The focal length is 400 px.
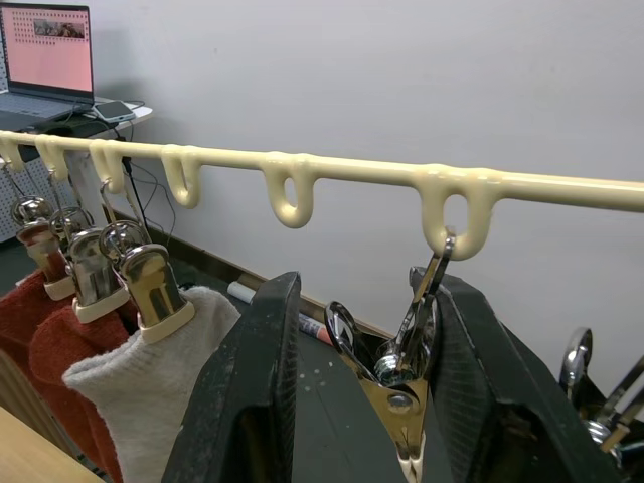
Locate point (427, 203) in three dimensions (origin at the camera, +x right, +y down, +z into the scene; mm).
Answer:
(23, -7, 87)

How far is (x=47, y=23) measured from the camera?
3.477ft

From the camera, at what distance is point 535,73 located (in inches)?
25.78

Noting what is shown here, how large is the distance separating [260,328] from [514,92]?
74.9 cm

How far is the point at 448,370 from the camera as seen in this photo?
0.078 metres

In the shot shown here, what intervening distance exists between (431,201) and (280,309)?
0.130 feet

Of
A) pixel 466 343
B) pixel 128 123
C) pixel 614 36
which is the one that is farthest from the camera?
pixel 128 123

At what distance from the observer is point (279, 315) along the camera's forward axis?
0.254 ft

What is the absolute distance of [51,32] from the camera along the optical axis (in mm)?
1063

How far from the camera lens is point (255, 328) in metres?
0.075

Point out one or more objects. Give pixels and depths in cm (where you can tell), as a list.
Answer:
- laptop (46, 51)
- bare metal clip (392, 382): 8.9 cm

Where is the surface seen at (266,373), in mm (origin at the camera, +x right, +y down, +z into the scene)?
(-9, 22, 65)

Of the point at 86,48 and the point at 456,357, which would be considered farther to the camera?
the point at 86,48

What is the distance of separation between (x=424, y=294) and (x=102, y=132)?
3.389 feet

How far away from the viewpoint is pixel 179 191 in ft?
0.389

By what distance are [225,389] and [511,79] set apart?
0.761 metres

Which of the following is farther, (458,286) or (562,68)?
(562,68)

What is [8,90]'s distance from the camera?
117.6 centimetres
